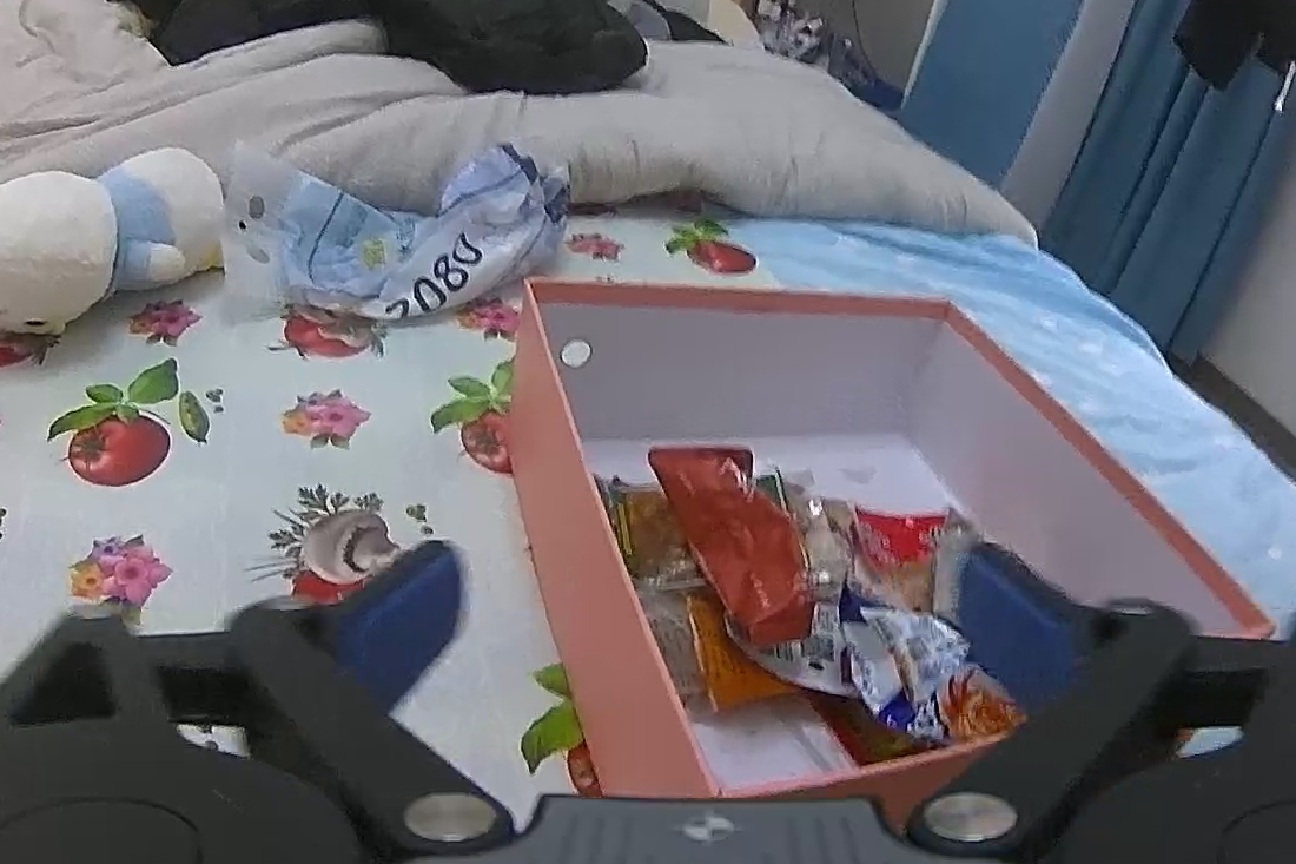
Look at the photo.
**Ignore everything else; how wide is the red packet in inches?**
2.1 in

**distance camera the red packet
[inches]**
16.7 in

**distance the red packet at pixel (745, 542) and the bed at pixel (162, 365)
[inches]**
16.2 in

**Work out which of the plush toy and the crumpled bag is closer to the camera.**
the plush toy

